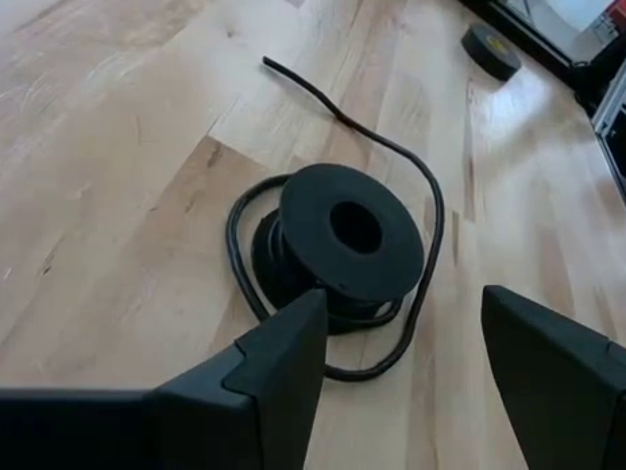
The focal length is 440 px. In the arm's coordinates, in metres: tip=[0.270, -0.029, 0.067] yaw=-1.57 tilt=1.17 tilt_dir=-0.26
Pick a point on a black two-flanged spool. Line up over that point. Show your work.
Black two-flanged spool: pixel (337, 245)
Where the gripper would land: (279, 405)
Error right in the picture ≈ 0.002 m
Error up in the picture ≈ 0.051 m
Picture right, in the arm's axes = (cos(yaw), sin(yaw)) = (cos(-1.57), sin(-1.57)) = (0.001, -1.000)
Picture up, in the arm's axes = (-sin(yaw), cos(yaw)) = (1.000, 0.001)
Move = error right · picture right + error up · picture up = 0.002 · (0.001, -1.000) + 0.051 · (1.000, 0.001) = (0.051, -0.002) m
Target = tip + move = (0.270, -0.029) + (0.051, -0.002) = (0.321, -0.031) m
Length of the move = √(0.051² + (-0.002)²) = 0.051 m
Lined up before moving (within 0.02 m)? 0.051 ≥ 0.02, so no
